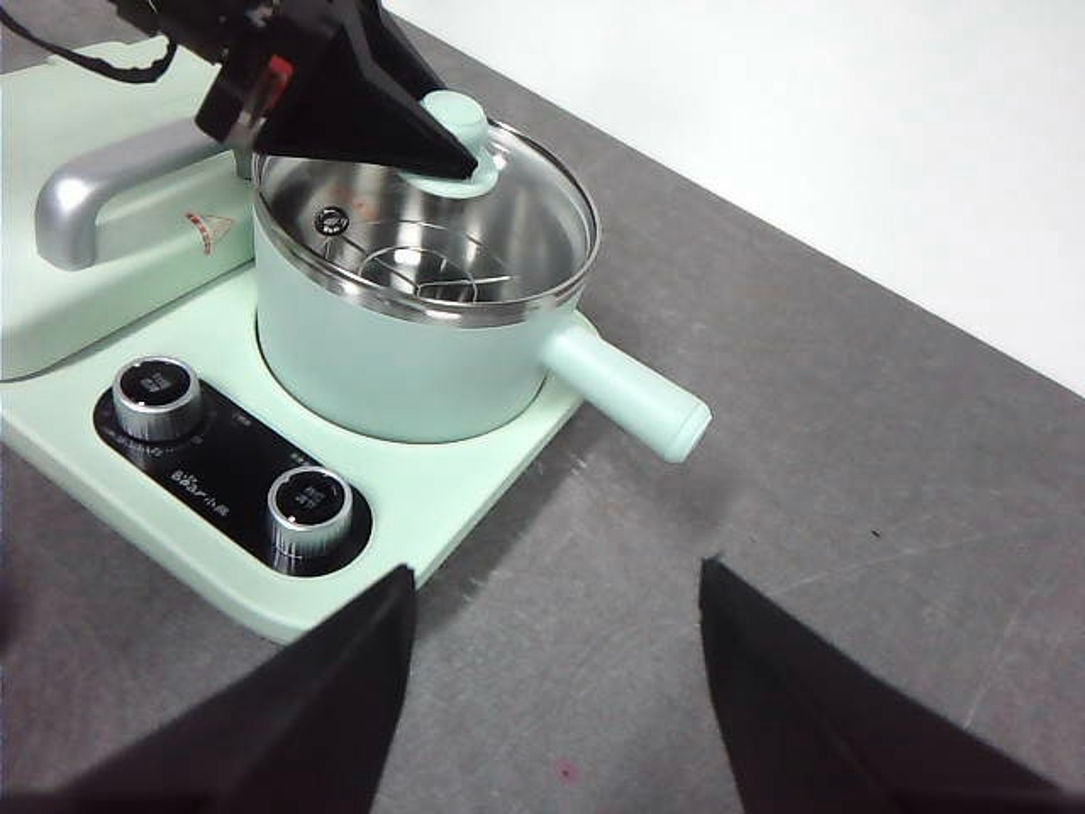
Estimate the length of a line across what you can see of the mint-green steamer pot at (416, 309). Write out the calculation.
Actual span ≈ 15.8 cm
Edge pixels: (472, 434), (494, 123)
Span in pixels = √((494 − 472)² + (434 − 123)²) = 312 px
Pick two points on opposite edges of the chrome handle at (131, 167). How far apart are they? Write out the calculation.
Actual span ≈ 9.1 cm
Edge pixels: (37, 248), (188, 119)
Span in pixels = √((188 − 37)² + (248 − 119)²) = 199 px
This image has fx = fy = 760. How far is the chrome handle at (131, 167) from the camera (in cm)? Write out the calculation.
Depth = focal length × actual span / span in pixels = 760 × 9.1 / 199 = 34.8 cm
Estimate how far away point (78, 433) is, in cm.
32.2
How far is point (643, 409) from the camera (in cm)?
33.9
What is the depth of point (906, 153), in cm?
64.2
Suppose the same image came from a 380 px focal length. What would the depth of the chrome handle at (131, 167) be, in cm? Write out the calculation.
Depth = focal length × actual span / span in pixels = 380 × 9.1 / 199 = 17.4 cm
